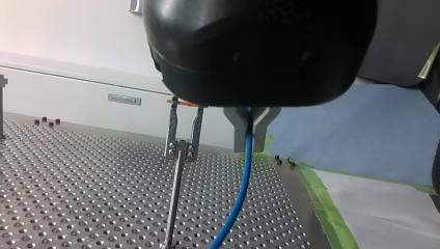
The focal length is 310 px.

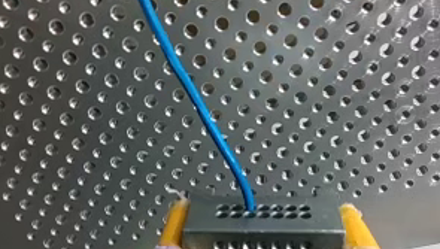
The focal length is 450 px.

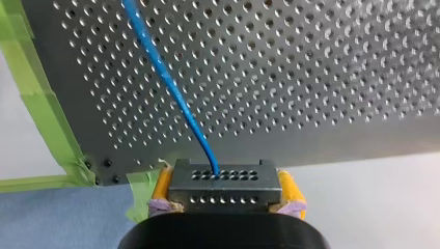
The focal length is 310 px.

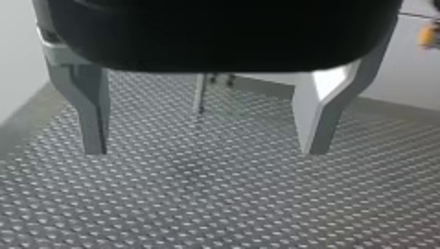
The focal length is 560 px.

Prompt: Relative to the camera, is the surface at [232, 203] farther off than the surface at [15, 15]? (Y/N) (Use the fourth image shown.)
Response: N

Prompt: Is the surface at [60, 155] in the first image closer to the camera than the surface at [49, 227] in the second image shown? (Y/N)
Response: N

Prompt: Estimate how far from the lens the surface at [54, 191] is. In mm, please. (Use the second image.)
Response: Around 348 millimetres

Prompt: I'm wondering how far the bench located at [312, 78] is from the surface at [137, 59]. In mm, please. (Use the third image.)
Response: Around 195 millimetres

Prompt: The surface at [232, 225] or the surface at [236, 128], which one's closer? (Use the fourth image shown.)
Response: The surface at [232, 225]

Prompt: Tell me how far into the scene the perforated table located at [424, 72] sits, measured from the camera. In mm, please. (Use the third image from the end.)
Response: Around 294 millimetres

